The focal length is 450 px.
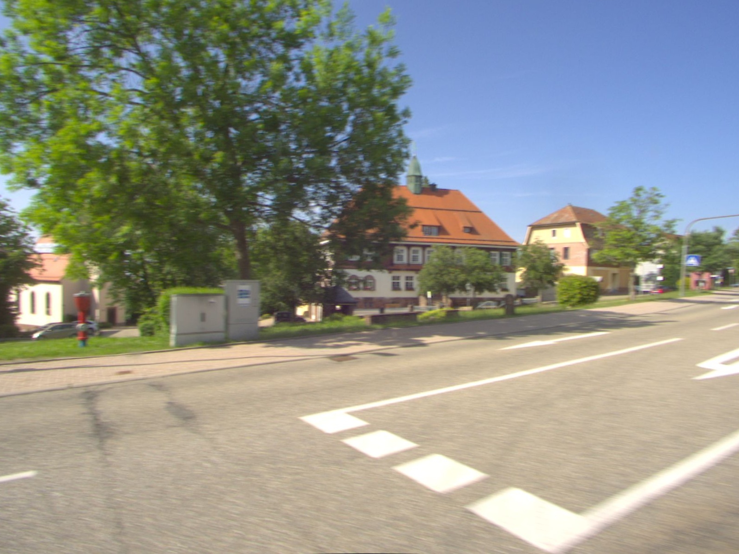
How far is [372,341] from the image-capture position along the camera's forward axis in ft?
34.7

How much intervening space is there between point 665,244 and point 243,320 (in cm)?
2544

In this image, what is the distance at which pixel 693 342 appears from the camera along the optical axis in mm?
10511

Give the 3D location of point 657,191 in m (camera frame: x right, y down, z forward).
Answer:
(16.38, -4.65, 26.10)

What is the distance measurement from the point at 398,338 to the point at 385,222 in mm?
3404

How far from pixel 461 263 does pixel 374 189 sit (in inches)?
2091

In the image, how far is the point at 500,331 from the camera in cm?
1301

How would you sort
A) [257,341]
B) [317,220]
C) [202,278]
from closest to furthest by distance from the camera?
[257,341] < [317,220] < [202,278]

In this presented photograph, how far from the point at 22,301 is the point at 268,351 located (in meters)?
91.3

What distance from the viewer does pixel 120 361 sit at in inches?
321

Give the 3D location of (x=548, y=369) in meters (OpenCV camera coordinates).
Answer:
(2.91, 1.45, 7.37)

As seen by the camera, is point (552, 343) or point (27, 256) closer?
point (552, 343)

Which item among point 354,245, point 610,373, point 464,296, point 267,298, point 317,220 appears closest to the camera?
point 610,373

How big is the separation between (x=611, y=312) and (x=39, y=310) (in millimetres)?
88374

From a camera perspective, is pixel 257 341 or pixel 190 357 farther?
pixel 257 341

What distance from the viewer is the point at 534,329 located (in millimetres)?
13457

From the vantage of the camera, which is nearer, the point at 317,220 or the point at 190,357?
the point at 190,357

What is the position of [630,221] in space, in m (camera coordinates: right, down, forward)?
(16.02, -3.27, 28.06)

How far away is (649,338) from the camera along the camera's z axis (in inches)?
444

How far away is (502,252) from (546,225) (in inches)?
484

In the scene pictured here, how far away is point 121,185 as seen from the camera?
1001cm

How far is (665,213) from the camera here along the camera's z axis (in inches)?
1036

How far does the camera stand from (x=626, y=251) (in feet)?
86.8
